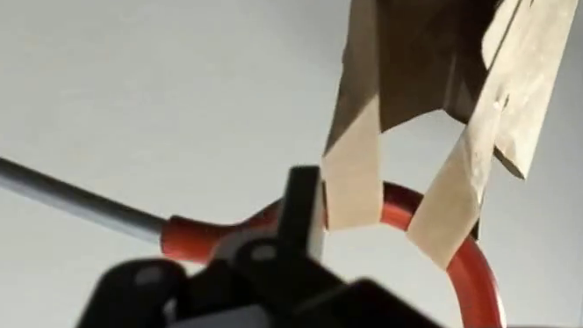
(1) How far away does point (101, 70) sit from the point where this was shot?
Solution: Along the camera's viewing axis, point (101, 70) is 50.0 centimeters out.
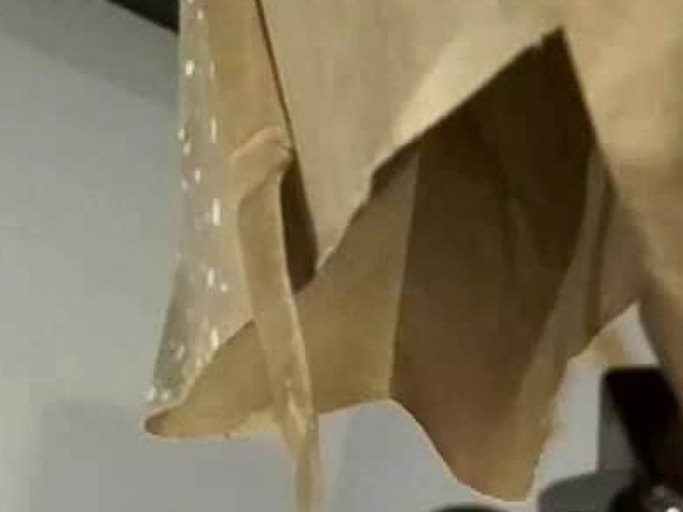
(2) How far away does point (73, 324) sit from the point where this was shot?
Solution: Along the camera's viewing axis, point (73, 324) is 153.9 centimeters out.
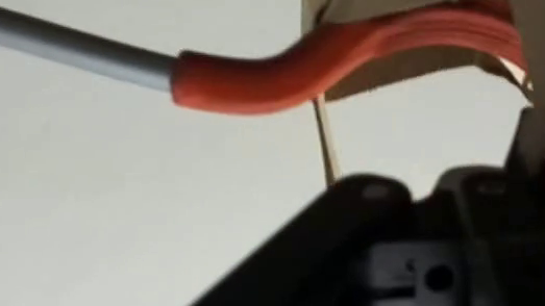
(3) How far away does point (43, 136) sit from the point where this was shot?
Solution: Along the camera's viewing axis, point (43, 136) is 46.7 centimeters out.
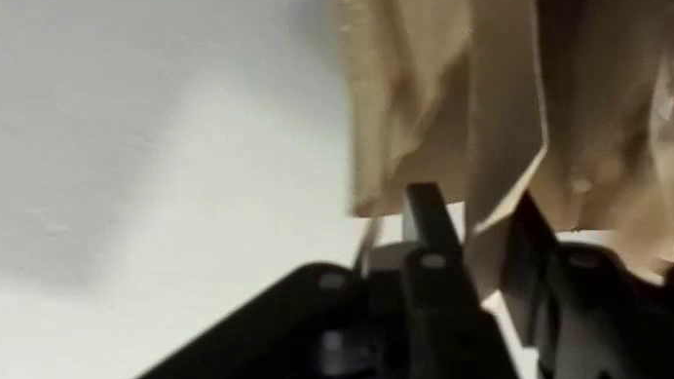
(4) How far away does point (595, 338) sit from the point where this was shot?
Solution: Along the camera's viewing axis, point (595, 338) is 10.9 centimeters out.
